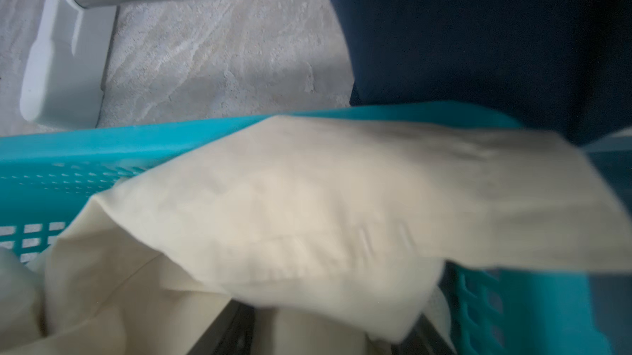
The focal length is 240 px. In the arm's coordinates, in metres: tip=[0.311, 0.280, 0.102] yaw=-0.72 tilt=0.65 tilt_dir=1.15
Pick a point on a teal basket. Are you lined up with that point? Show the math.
Teal basket: at (523, 330)
Going straight down, the gripper lands at: (352, 254)
Error right in the image ≈ 0.065 m
Error up in the image ≈ -0.001 m
Image right, in the arm's axes = (cos(yaw), sin(yaw)) = (cos(-0.72), sin(-0.72)) = (0.752, -0.659)
Image up, in the arm's axes = (-sin(yaw), cos(yaw)) = (0.659, 0.752)
Move = error right × image right + error up × image up = 0.065 × (0.752, -0.659) + (-0.001) × (0.659, 0.752) = (0.048, -0.044) m
Goal = tip + move = (0.311, 0.280) + (0.048, -0.044) = (0.359, 0.236) m
Distance to move = √(0.048² + (-0.044)²) = 0.065 m
Lined up (within 0.02 m)? 0.065 ≥ 0.02, so no
